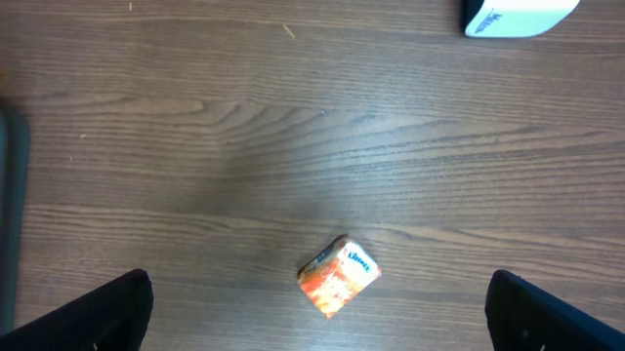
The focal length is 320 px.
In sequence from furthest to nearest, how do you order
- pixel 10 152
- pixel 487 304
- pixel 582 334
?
pixel 10 152 > pixel 487 304 > pixel 582 334

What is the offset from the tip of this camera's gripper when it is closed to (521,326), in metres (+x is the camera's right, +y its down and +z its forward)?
(0.049, 0.001, -0.022)

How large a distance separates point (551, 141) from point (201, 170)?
1.280ft

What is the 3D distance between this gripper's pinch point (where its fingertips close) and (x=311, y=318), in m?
0.286

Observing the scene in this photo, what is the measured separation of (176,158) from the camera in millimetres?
346

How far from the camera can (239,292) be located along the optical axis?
0.351 m

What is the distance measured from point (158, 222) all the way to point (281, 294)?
0.158 m

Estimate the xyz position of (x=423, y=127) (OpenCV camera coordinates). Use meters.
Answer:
(0.120, -0.055, 0.349)

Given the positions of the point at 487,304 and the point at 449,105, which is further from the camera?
the point at 449,105

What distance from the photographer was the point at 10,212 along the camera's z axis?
0.340m

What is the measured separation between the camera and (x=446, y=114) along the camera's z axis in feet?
1.145

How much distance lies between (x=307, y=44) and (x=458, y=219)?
10.08 inches

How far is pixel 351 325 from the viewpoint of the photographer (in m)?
0.354

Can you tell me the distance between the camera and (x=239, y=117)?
346 millimetres

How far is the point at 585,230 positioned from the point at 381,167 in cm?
24.4

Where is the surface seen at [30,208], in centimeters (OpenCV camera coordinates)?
(-31.3, 3.5, 34.6)

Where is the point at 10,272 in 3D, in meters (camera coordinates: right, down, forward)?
(-0.335, 0.106, 0.346)

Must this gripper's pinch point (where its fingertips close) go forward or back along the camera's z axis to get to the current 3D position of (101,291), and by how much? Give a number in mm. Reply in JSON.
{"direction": "back", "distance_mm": 19}

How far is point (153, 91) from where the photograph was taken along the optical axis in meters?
0.344

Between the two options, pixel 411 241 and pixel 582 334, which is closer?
pixel 582 334

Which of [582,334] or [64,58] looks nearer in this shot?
[582,334]

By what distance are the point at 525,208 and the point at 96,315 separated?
0.403 meters

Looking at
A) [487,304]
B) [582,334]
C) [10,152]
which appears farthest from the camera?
[10,152]

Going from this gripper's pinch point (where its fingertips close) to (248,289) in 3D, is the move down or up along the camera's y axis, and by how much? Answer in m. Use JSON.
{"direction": "down", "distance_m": 0.091}

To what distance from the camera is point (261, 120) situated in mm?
346

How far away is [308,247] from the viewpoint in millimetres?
350

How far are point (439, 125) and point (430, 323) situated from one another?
0.730ft
